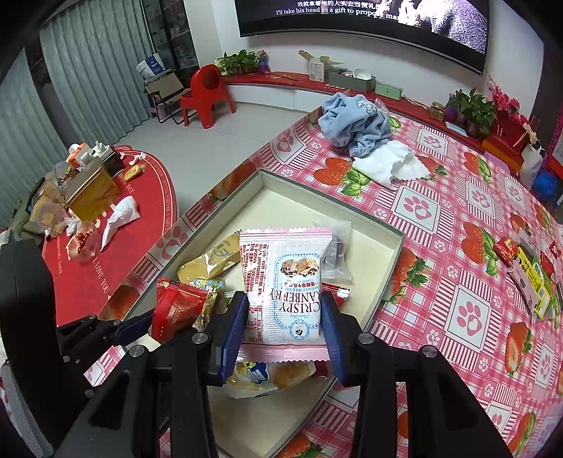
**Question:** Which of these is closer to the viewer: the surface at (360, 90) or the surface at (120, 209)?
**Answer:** The nearer one is the surface at (120, 209).

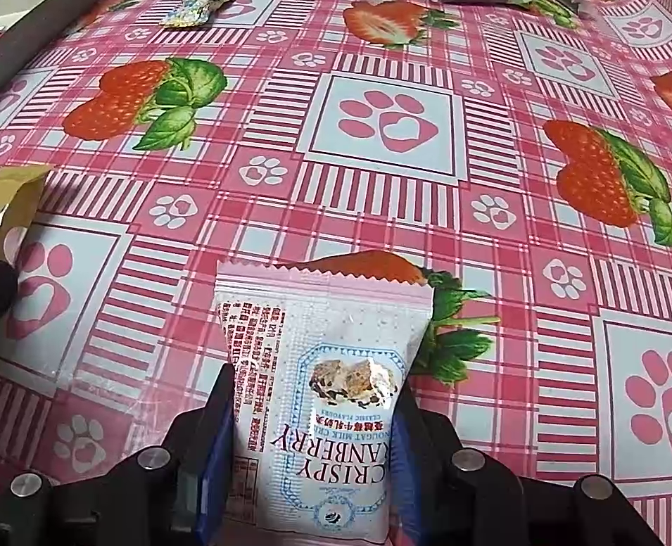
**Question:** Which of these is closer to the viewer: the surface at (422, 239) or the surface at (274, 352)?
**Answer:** The nearer one is the surface at (274, 352).

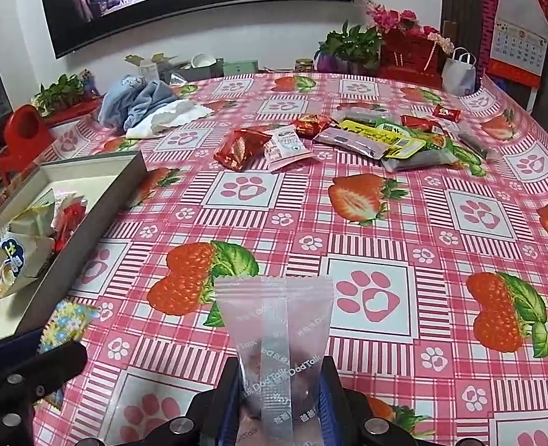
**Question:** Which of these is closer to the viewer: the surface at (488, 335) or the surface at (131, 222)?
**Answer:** The nearer one is the surface at (488, 335).

